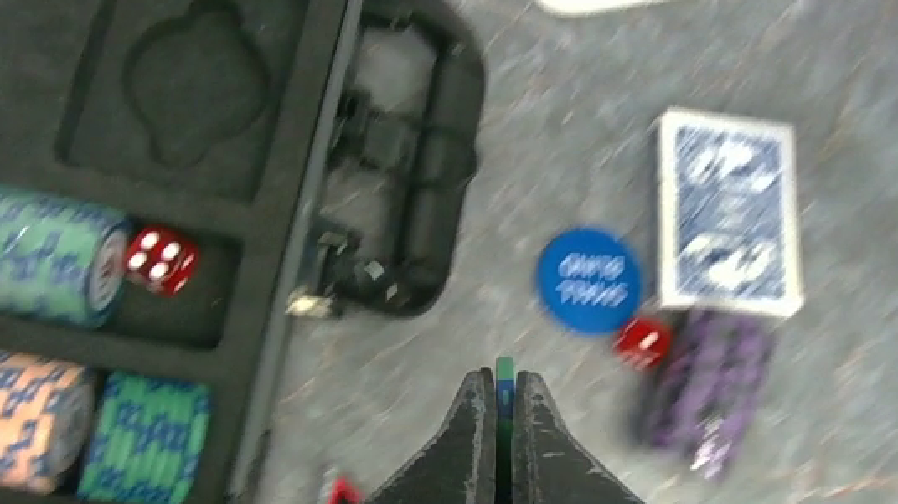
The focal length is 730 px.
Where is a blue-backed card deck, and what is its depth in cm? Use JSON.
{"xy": [729, 257], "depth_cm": 32.3}
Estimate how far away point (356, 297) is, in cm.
26.6
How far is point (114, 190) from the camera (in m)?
0.240
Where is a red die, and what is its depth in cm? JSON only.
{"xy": [163, 257], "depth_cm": 24.4}
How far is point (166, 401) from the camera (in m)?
0.224
